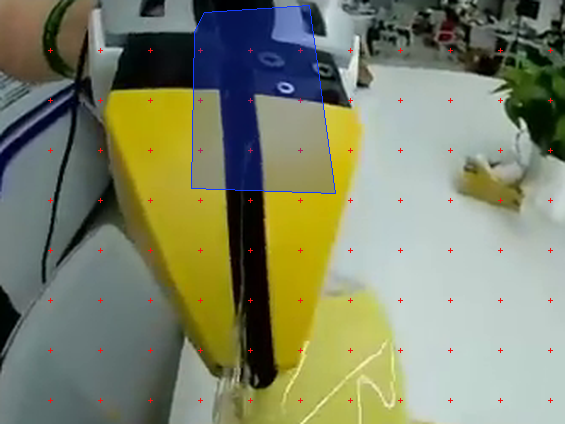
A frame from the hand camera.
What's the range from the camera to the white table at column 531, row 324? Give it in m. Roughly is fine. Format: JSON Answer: {"value_m": 0.38}
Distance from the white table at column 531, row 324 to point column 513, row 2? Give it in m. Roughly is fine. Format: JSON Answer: {"value_m": 6.23}
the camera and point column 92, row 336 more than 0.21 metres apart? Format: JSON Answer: {"value": true}
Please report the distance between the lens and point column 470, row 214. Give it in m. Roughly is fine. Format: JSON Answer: {"value_m": 0.60}
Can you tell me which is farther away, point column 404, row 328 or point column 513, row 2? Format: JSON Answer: {"value": "point column 513, row 2"}
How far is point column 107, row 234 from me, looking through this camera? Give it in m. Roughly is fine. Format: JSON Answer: {"value_m": 0.39}
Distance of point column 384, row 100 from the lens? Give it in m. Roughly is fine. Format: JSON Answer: {"value_m": 1.14}
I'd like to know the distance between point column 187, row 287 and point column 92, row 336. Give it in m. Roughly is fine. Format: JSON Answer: {"value_m": 0.36}
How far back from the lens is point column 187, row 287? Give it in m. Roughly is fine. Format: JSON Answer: {"value_m": 0.05}
